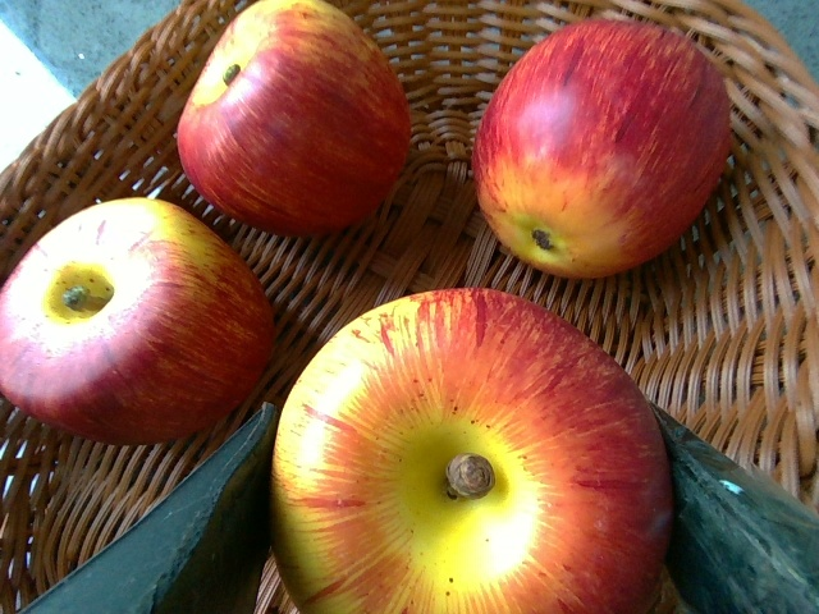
<question>Up or down: where is the red apple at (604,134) in the image relative to the wicker basket at (712,325)?
Options: up | down</question>
<answer>up</answer>
<question>In the robot's view, is the red apple narrower than 9.5cm?
Options: No | Yes</question>
<answer>Yes</answer>
